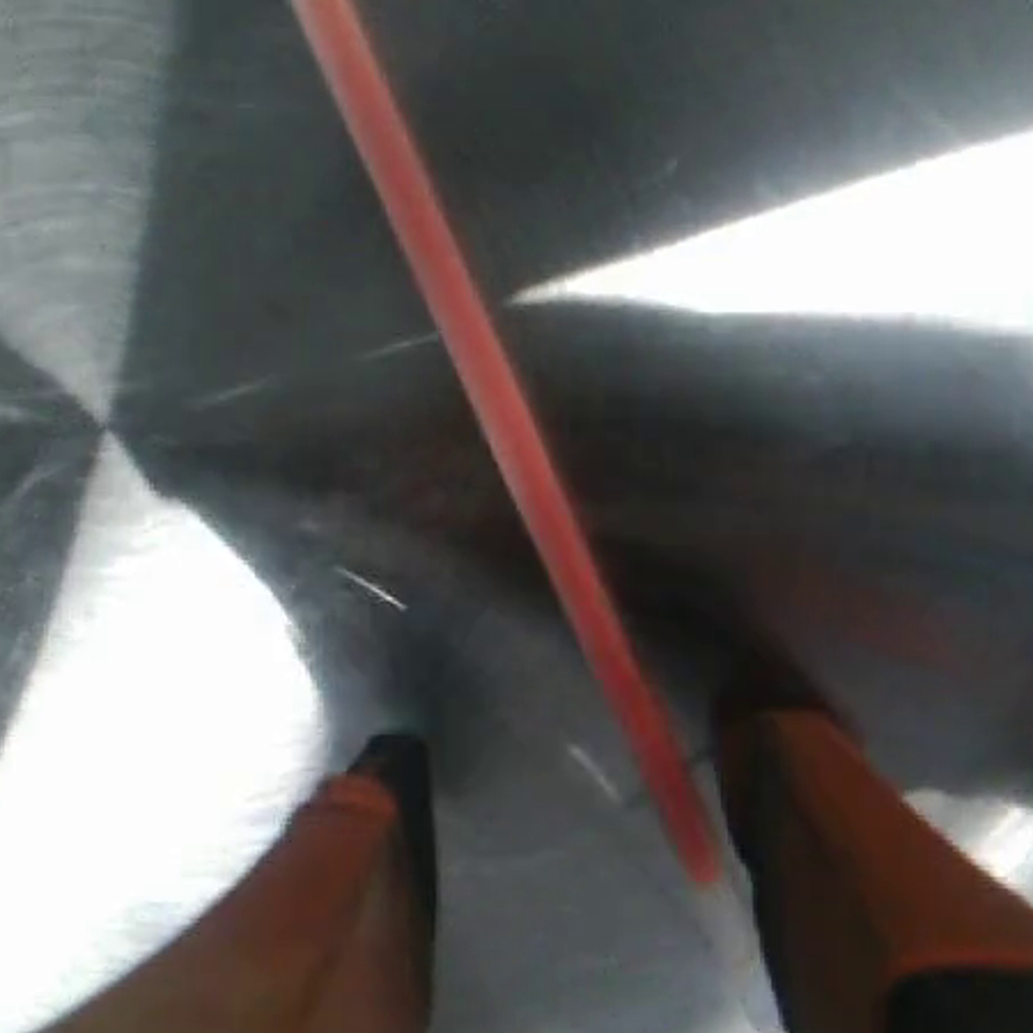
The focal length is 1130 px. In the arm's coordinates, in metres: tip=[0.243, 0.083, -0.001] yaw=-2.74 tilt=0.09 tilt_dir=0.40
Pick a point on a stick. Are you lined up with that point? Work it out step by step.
Stick: pixel (508, 448)
Going straight down, the gripper lands at: (598, 818)
Offset right in the picture ~ -0.010 m
Offset up in the picture ~ 0.040 m
Picture right, in the arm's axes = (cos(yaw), sin(yaw)) = (cos(-2.74), sin(-2.74)) = (-0.920, -0.391)
Picture up, in the arm's axes = (-sin(yaw), cos(yaw)) = (0.391, -0.920)
Move = offset right * picture right + offset up * picture up = -0.010 * (-0.920, -0.391) + 0.040 * (0.391, -0.920) = (0.025, -0.033) m
New position = tip + move = (0.243, 0.083) + (0.025, -0.033) = (0.268, 0.050) m
Length of the move = sqrt(0.025**2 + (-0.033)**2) = 0.041 m
Lined up (within 0.02 m)? 0.041 >= 0.02, so no
